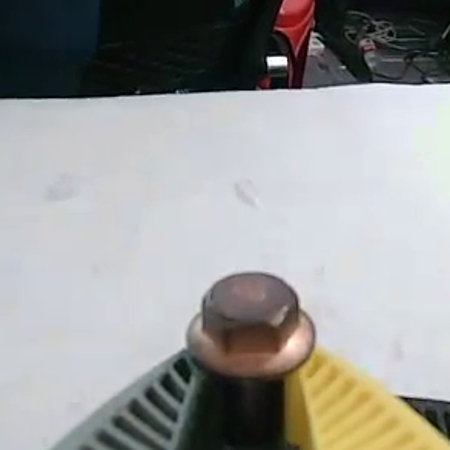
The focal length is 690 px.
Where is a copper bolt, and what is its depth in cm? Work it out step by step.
Position in the image: (251, 329)
Endpoints: (189, 326), (312, 326)
Size in pixels = 312 - 189 = 123 px
True size ≈ 2.1 cm
Depth = focal length * true size / size in pixels = 690 * 2.1 / 123 = 11.8 cm
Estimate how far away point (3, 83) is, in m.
0.67
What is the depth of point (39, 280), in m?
0.40
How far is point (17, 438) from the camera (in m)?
0.32
